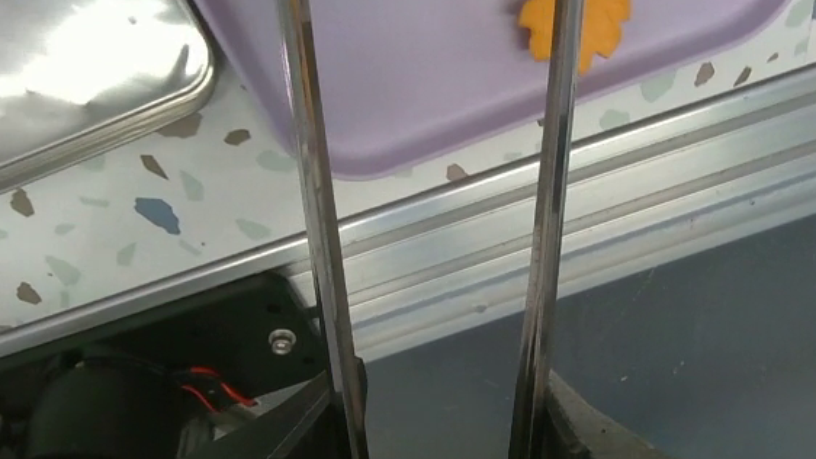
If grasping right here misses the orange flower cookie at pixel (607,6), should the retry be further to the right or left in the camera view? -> right
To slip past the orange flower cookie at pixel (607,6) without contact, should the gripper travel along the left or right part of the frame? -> left
